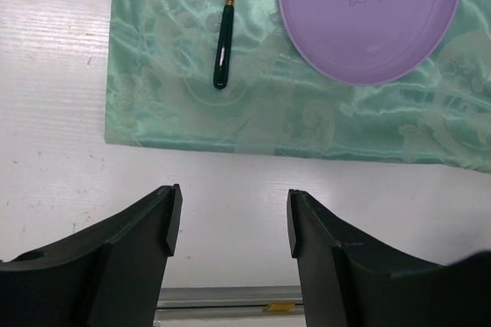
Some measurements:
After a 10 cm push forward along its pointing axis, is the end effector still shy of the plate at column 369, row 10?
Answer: Yes
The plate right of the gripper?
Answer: Yes
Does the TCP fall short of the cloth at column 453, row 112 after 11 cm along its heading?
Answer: Yes
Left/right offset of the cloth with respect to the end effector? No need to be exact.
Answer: 26 cm right
